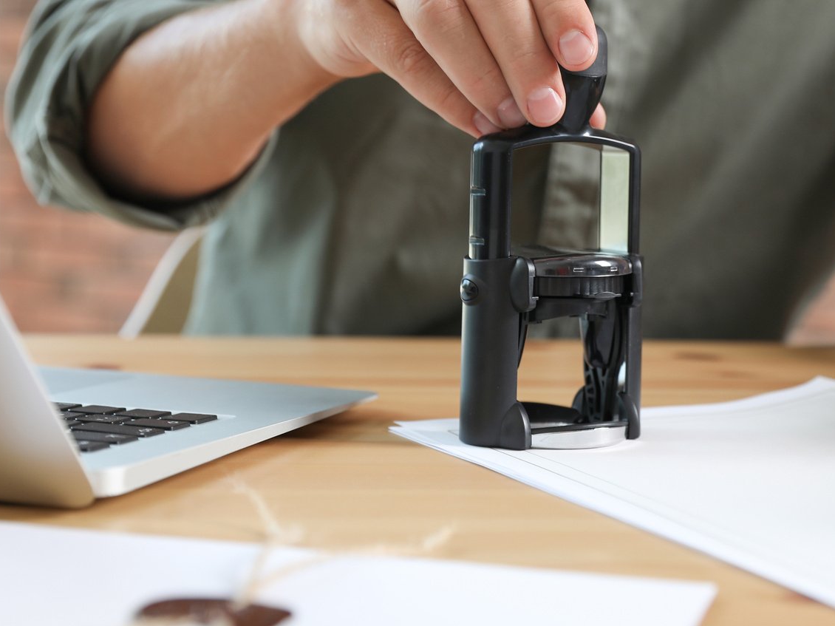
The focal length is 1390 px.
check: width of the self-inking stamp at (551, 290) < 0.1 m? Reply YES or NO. YES
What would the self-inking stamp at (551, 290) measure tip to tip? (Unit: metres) ~0.150 m
